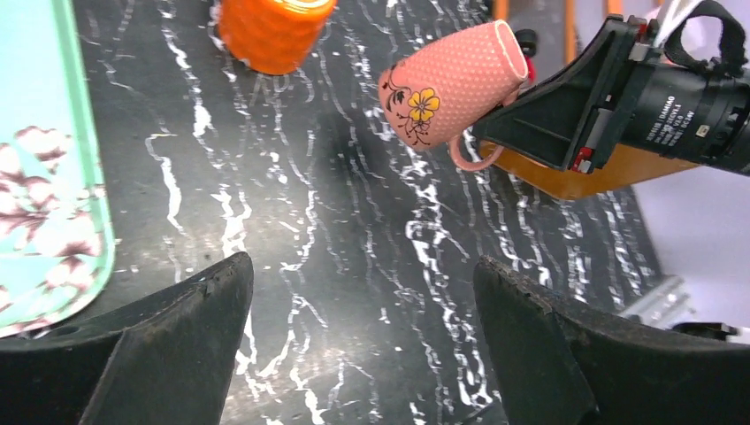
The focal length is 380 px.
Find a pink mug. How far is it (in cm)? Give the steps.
Location: (444, 86)
Edges: (398, 135), (527, 70)
Apparent span = √((527 - 398)² + (135 - 70)²) = 144 px
Actual span ≈ 11.0 cm
Depth = focal length · actual span / apparent span = 380 · 11.0 / 144 = 29.0 cm
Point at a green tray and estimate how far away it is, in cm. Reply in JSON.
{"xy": [56, 223], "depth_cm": 25.5}
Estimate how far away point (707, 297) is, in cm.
67.8
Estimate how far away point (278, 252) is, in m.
0.334
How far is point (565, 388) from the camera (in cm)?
7.9
